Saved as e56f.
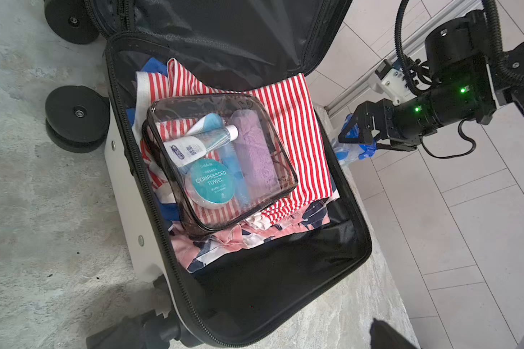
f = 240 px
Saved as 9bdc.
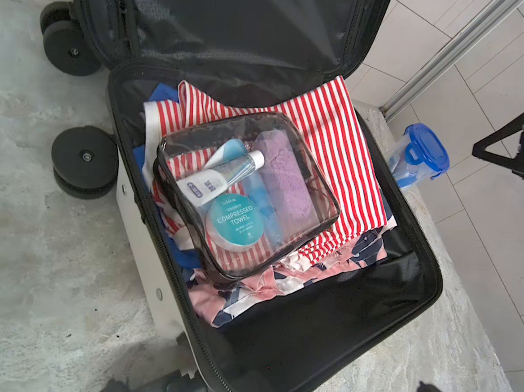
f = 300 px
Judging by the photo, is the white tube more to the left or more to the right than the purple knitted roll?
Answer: left
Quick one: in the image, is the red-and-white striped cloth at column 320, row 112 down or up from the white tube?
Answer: up
